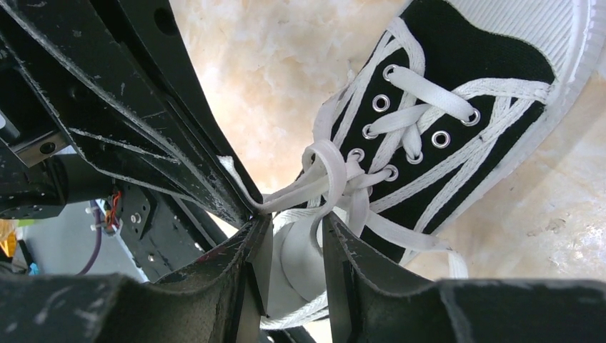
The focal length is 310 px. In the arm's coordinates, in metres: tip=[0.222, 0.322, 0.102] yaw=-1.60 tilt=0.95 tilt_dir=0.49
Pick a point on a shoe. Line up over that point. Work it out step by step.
Shoe: at (464, 89)
Spot straight below the gripper: (311, 211)
Error right in the image ≈ 0.066 m
Error up in the image ≈ 0.060 m
Image right, in the arm's axes = (cos(yaw), sin(yaw)) = (cos(-1.60), sin(-1.60)) = (-0.029, -1.000)
Image up, in the arm's axes = (-sin(yaw), cos(yaw)) = (1.000, -0.029)
Move = error right × image right + error up × image up = 0.066 × (-0.029, -1.000) + 0.060 × (1.000, -0.029) = (0.058, -0.068) m
Goal = tip + move = (0.222, 0.322) + (0.058, -0.068) = (0.280, 0.254) m
Distance to move = √(0.058² + (-0.068)²) = 0.089 m
Lined up before moving (within 0.02 m)? 0.089 ≥ 0.02, so no
